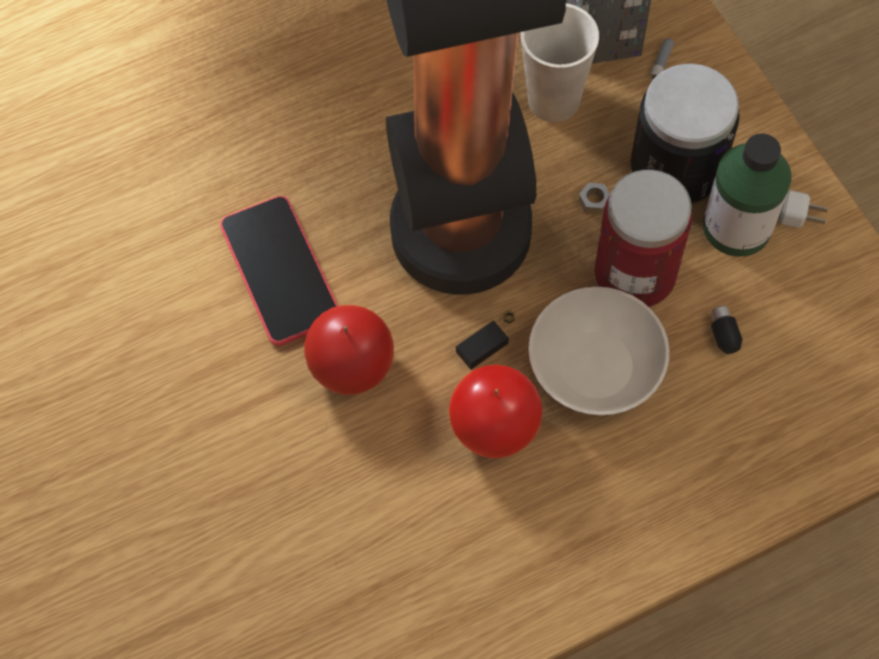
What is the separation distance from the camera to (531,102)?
143.5cm

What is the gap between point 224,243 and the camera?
1.398m

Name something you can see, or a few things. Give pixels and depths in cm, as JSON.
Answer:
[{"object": "nut", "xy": [593, 190], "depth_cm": 140.6}, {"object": "phone", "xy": [278, 269], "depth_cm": 137.7}]

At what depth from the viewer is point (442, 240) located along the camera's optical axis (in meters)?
1.340

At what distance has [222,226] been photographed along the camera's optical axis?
54.99 inches

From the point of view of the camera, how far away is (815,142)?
2.420 meters

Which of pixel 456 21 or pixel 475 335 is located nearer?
pixel 456 21

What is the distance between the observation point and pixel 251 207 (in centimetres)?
140.5

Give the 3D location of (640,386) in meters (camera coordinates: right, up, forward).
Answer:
(0.174, -0.049, 1.315)

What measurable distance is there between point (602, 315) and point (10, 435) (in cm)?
52.9

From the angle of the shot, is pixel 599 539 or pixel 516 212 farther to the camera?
pixel 516 212

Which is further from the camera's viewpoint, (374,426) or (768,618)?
(768,618)

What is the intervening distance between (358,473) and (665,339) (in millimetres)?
288

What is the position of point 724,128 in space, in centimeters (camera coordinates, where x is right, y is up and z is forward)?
(24.6, 17.4, 131.1)

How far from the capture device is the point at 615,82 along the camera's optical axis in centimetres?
146.4

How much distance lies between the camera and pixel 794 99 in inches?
96.60

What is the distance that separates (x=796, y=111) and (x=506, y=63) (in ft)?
4.838

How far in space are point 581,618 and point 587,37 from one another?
52.3cm
